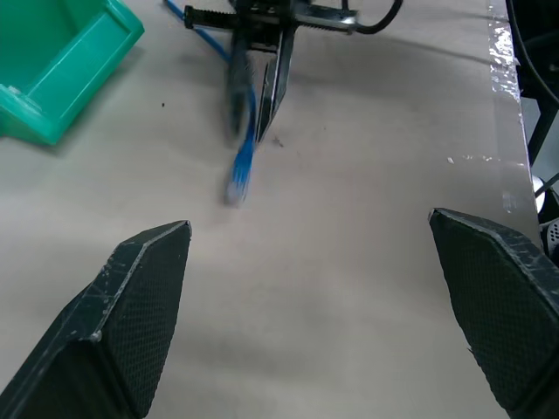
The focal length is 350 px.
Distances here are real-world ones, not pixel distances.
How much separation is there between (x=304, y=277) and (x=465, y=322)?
0.331 feet

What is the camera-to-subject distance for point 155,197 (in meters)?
0.20

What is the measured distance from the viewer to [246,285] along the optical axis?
17.6 centimetres

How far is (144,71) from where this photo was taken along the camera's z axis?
0.25 m

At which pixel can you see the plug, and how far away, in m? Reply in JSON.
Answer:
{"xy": [237, 187], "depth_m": 0.205}

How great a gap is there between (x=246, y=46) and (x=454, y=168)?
15.9 centimetres

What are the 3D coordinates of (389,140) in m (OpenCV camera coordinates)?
(0.074, -0.046, 0.232)

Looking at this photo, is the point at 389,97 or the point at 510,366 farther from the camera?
the point at 389,97

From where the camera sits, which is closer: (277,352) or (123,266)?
(123,266)

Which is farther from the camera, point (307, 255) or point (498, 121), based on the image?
point (498, 121)

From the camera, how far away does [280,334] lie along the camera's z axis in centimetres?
16.5

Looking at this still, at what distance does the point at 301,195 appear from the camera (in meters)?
0.20

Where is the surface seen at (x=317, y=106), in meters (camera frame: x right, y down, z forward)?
(0.026, -0.071, 0.241)

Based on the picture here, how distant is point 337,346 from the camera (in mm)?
163

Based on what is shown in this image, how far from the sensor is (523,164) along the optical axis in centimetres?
23.2

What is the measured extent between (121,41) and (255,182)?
0.14m

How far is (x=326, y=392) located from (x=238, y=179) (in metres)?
0.12

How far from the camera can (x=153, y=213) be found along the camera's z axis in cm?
19.3
